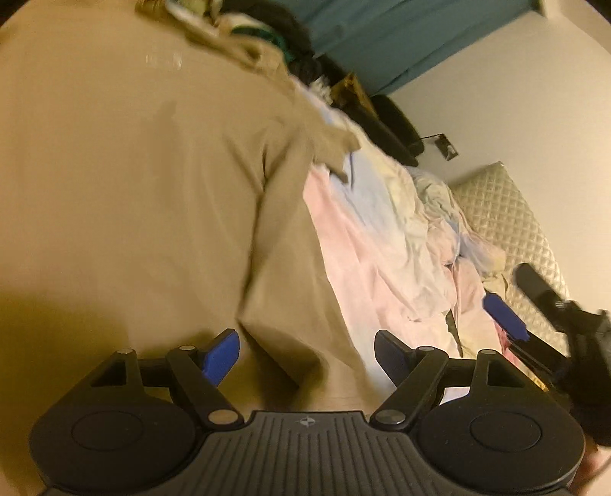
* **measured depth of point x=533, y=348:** 8.0 inches.
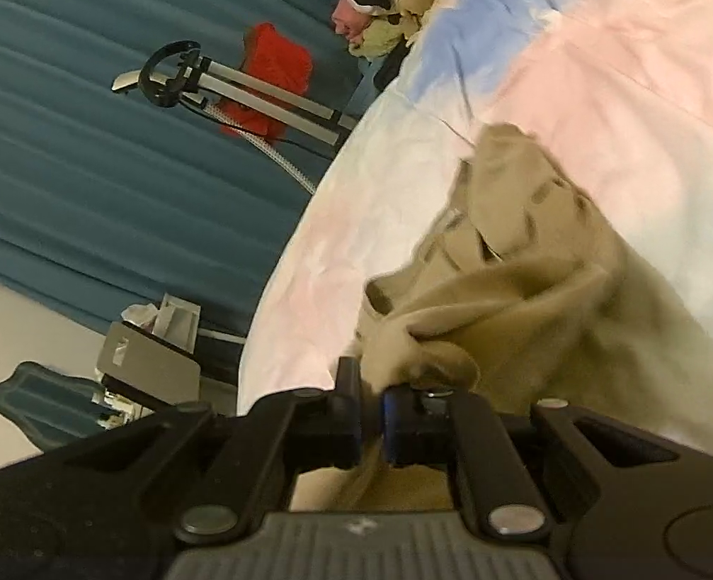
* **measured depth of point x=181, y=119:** 67.6 inches.
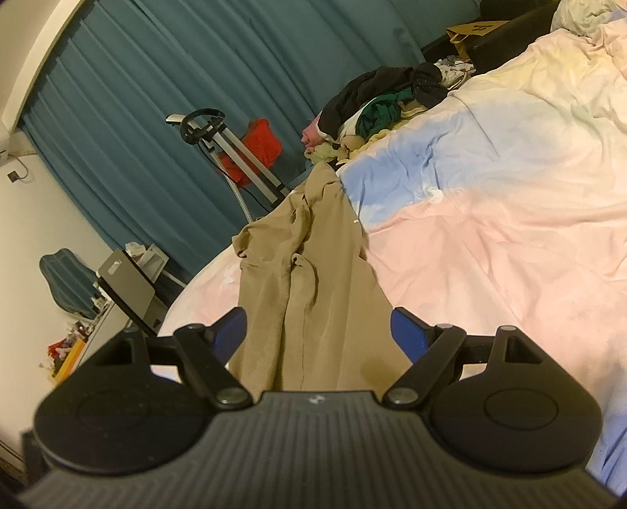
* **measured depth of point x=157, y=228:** 71.4 inches.
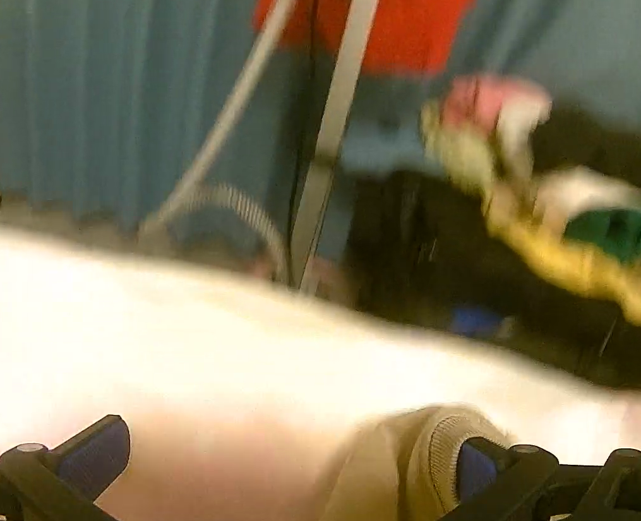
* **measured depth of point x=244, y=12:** 37.6 inches.
